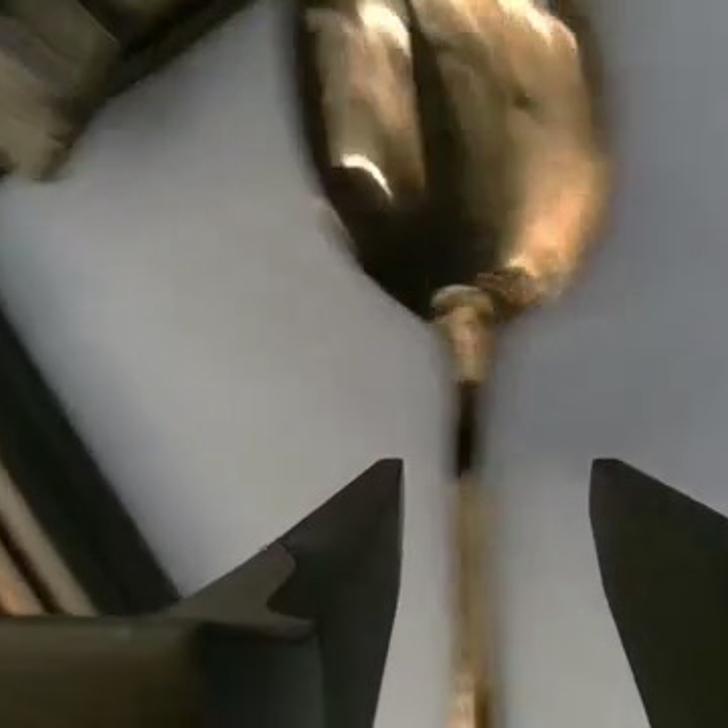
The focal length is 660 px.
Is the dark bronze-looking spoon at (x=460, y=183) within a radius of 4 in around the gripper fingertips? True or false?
True.
